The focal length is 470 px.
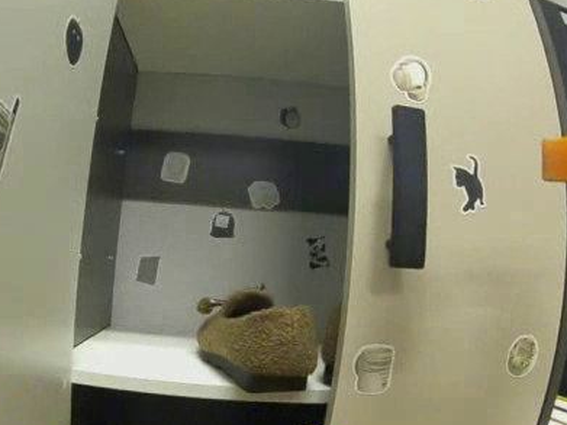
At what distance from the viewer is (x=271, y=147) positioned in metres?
0.740

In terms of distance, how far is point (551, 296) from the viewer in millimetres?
411

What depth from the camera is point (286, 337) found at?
37.9 cm

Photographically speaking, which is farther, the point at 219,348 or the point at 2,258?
the point at 219,348

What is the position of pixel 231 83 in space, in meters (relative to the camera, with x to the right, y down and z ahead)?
(-0.080, -0.243, 0.740)

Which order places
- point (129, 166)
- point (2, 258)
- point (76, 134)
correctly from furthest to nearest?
point (129, 166)
point (76, 134)
point (2, 258)

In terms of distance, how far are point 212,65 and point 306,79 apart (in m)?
0.157

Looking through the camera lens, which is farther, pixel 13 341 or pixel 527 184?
pixel 527 184

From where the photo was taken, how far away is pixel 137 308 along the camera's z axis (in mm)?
678

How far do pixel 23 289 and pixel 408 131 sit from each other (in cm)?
32.2

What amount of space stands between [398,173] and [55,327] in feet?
1.014

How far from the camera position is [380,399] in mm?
374

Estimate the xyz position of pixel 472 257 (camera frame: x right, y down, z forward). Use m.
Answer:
(0.174, 0.044, 0.399)

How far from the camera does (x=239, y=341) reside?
1.314 ft

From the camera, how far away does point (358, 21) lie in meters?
0.415

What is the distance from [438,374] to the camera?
38.4 centimetres

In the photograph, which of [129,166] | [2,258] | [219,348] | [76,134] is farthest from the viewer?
[129,166]

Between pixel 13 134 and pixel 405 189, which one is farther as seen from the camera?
pixel 405 189

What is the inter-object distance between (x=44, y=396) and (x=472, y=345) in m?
0.373

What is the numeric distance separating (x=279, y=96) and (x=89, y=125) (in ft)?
1.380

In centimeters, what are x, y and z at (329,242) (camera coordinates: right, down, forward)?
(7.5, 5.4, 74.0)

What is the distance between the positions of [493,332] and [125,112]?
0.589 metres

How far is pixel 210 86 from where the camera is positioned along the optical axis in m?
0.734
